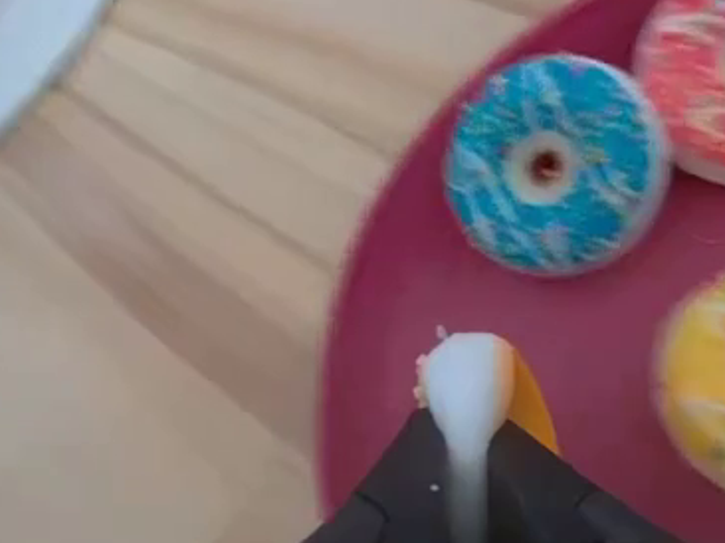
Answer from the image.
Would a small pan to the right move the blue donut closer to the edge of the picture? no
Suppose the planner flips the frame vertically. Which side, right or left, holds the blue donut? right
